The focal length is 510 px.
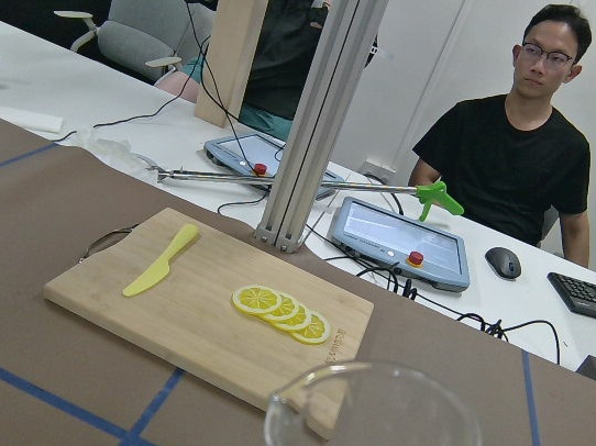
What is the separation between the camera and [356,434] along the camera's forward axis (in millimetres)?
281

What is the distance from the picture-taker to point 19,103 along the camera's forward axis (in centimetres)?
116.8

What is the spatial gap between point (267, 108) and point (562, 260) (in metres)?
0.997

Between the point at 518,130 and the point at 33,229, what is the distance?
4.605 feet

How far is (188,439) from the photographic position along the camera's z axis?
1.504ft

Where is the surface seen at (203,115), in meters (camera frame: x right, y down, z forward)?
(-0.259, -0.296, 1.421)

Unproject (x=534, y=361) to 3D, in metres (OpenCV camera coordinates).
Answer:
(0.343, 0.202, 0.721)

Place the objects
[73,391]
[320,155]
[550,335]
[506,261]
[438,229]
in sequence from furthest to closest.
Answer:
[438,229] > [506,261] > [550,335] > [320,155] > [73,391]

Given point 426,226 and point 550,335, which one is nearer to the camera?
point 550,335

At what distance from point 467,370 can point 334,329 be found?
0.631 feet

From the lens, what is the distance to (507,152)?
5.177ft

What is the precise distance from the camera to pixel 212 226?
756 millimetres

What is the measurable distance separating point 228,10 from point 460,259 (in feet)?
2.737

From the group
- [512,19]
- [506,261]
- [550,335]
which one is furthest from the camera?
[512,19]

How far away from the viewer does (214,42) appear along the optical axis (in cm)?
133.4

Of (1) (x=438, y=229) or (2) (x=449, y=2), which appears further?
(2) (x=449, y=2)

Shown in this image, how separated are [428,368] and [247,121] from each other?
45.79 inches

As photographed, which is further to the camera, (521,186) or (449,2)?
(449,2)

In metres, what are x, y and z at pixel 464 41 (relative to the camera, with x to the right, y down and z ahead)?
(0.775, -0.847, 2.342)

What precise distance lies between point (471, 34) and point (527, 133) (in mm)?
969

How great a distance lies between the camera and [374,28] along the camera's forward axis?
0.604 meters

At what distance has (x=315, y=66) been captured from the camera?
2.101 ft

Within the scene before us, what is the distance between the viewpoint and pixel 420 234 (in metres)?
1.148
